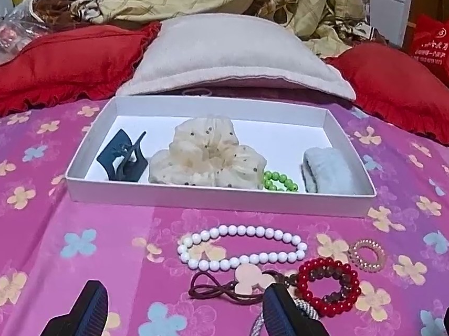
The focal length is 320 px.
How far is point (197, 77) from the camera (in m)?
0.512
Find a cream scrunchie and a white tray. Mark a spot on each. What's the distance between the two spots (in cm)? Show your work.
Cream scrunchie: at (207, 161), depth ≈ 35.1 cm
White tray: at (220, 197), depth ≈ 32.3 cm
Difference across the image ≈ 4.3 cm
Depth difference = 35.1 - 32.3 = 2.8 cm
Distance = √(difference across the image² + depth difference²) = √(4.3² + 2.8²) = 5.1 cm
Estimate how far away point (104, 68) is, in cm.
54.7
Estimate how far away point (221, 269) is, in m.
0.282
